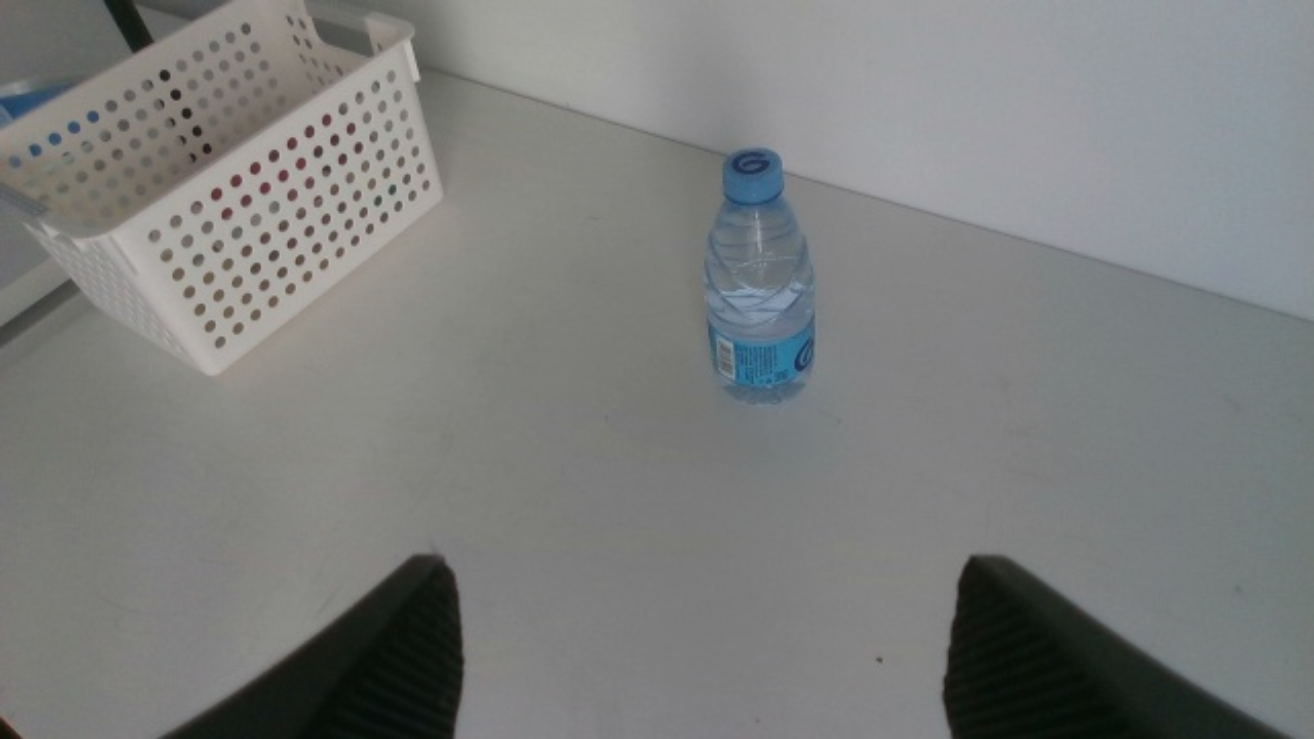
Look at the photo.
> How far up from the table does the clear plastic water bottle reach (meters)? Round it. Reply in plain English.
As it sits, the clear plastic water bottle is 0.17 meters tall.
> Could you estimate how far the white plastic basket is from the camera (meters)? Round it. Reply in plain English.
The estimated depth of the white plastic basket from the camera is 0.58 meters.
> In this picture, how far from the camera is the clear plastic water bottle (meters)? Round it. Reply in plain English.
The clear plastic water bottle is at a depth of 0.51 meters.
